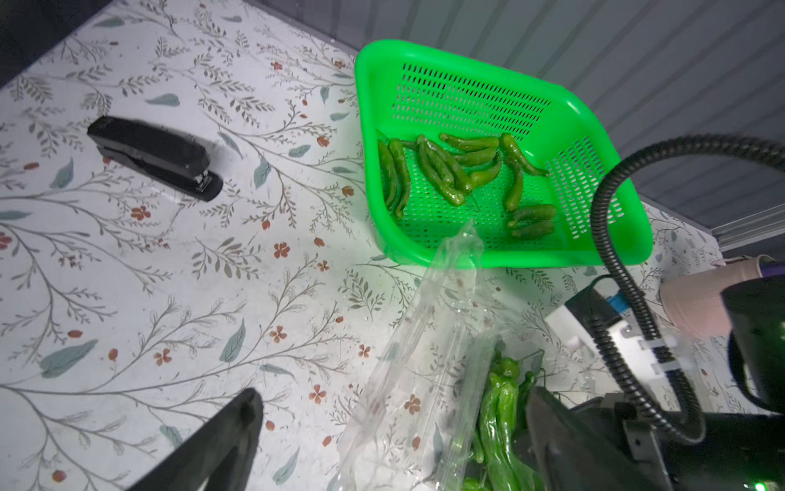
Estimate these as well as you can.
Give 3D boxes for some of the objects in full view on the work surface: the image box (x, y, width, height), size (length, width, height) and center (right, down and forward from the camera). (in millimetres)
- black stapler: [87, 116, 136, 85]; [103, 28, 48]; [-220, -77, 256] mm

